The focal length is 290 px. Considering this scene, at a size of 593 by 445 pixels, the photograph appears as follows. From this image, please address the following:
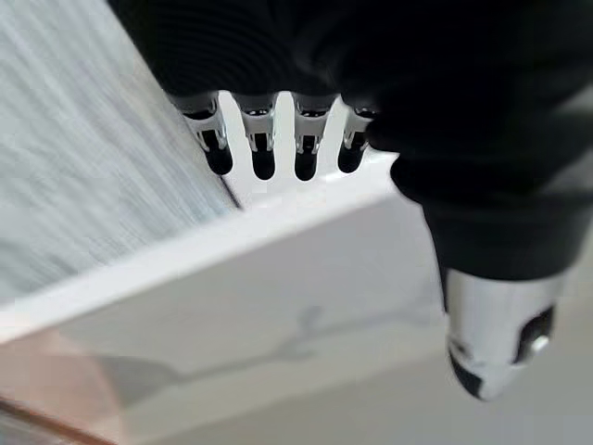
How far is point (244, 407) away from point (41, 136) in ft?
2.653

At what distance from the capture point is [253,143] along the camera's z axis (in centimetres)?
20.1

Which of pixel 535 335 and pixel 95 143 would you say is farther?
pixel 95 143

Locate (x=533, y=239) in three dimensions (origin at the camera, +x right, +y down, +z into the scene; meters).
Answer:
(0.060, 0.000, 0.075)

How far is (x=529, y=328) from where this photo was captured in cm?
9.8

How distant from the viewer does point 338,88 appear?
66mm

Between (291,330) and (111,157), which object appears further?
(111,157)

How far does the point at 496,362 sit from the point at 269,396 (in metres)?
0.452

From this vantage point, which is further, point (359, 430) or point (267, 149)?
point (359, 430)

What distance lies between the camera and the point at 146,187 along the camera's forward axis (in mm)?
806

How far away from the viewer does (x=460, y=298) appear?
3.85 inches

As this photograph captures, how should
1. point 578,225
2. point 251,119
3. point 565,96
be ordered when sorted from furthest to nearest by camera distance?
point 251,119 > point 578,225 > point 565,96

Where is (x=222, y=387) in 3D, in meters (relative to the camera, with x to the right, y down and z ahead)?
(-0.133, 0.248, 0.484)

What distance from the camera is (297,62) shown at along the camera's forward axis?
0.069 metres

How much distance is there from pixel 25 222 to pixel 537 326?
0.998 metres

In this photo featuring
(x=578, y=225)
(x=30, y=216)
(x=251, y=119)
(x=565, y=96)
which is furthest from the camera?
(x=30, y=216)

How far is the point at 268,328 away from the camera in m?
0.452

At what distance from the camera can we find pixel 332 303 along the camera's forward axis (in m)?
0.438

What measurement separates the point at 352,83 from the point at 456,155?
0.026m

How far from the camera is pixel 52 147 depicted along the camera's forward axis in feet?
2.402

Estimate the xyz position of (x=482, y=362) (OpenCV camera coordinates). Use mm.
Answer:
(69, 48, 112)

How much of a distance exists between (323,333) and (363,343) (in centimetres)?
6.4

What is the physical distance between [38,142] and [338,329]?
85.6cm
